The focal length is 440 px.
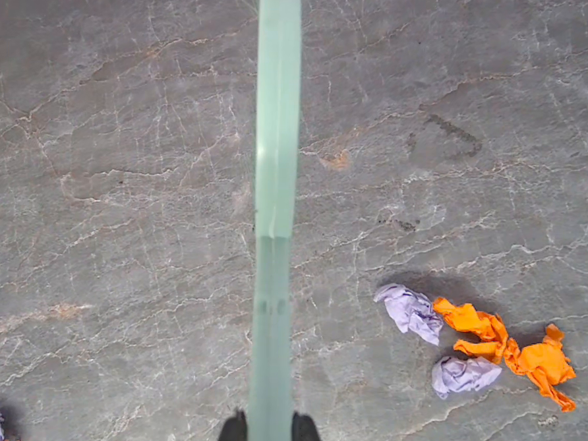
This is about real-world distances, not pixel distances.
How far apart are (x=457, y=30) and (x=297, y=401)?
0.274 m

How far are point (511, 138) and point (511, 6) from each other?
0.092 meters

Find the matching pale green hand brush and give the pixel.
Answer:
(279, 84)

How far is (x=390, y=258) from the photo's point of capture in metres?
0.317

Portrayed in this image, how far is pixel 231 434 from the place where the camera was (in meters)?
0.087

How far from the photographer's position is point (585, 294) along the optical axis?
0.298 meters

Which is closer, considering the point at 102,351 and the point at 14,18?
the point at 102,351

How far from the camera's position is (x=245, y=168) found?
0.339 m

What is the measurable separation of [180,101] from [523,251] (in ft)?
0.891

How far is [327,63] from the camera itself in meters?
0.339

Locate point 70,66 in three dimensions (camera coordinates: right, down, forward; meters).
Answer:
(-0.199, -0.128, 0.374)

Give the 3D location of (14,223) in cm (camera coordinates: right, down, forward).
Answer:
(-24.0, 0.2, 36.3)

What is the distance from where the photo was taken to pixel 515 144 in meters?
0.313

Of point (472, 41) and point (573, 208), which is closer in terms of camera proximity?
point (573, 208)

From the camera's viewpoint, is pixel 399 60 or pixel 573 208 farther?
pixel 399 60

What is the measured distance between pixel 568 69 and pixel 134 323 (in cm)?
35.5

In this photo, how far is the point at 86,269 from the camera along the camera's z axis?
34.9 centimetres

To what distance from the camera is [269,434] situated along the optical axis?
0.085m
